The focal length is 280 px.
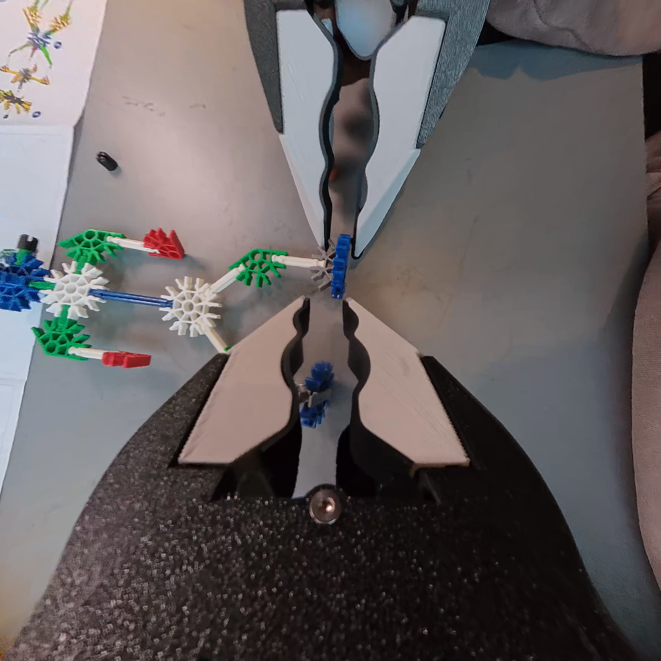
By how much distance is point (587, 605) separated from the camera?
0.044 metres

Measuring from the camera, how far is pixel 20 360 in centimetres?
19.2

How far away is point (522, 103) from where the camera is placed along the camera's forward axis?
0.640 ft

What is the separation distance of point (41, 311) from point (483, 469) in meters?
0.277

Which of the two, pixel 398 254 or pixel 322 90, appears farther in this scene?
pixel 398 254

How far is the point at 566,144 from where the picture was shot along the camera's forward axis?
19.0cm

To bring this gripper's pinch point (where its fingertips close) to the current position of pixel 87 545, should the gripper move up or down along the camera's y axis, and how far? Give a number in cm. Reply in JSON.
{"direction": "down", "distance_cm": 5.3}

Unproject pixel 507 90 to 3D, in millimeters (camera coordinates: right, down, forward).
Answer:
(126, -170, 197)

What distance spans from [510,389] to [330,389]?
0.113 metres

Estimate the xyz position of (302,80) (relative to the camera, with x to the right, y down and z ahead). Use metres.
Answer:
(-0.013, -0.112, 0.124)

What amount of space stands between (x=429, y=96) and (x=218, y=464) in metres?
0.158

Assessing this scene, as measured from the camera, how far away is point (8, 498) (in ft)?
0.592

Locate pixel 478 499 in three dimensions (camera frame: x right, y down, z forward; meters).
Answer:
(0.031, 0.035, 0.057)

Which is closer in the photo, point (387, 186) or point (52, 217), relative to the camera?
point (387, 186)

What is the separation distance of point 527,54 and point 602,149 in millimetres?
87

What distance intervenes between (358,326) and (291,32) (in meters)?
0.125

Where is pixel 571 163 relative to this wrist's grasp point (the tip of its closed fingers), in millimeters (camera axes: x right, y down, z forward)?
(164, -99, 36)

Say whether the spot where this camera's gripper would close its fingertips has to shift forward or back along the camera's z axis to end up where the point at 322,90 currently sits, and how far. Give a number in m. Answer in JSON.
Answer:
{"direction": "back", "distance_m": 0.028}

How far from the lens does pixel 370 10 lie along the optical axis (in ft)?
0.399

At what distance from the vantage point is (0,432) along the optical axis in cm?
18.6

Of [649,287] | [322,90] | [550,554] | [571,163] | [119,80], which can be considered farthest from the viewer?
[119,80]

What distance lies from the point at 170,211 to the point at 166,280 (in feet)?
0.169

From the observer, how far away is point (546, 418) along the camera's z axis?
0.559ft

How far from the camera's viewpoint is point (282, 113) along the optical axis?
0.133 meters

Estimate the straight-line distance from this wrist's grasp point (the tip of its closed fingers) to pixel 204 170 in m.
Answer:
0.147

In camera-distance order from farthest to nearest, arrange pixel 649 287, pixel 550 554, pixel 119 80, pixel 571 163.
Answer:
pixel 119 80 > pixel 571 163 > pixel 649 287 > pixel 550 554
